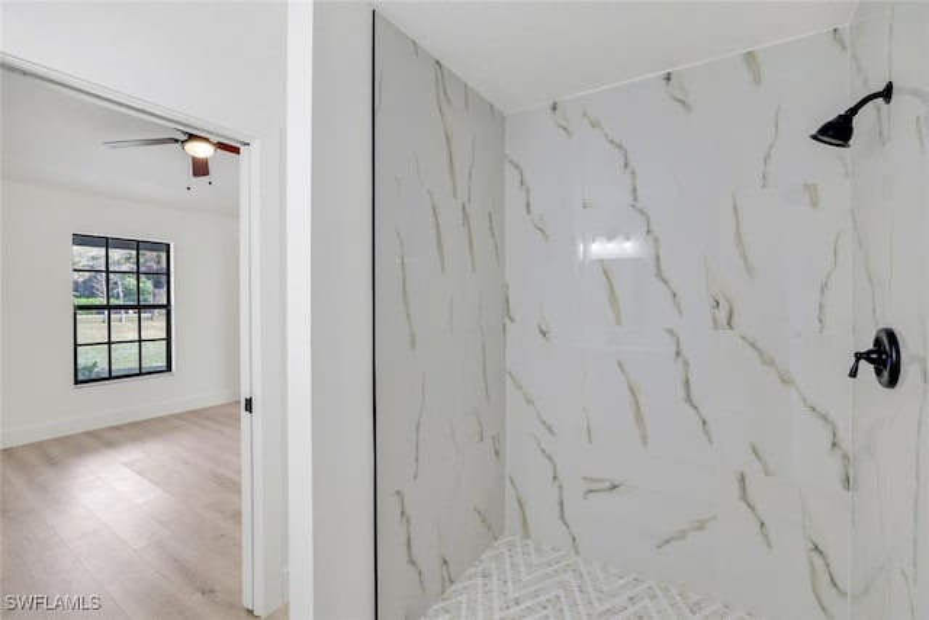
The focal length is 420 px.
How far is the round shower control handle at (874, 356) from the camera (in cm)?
111.7
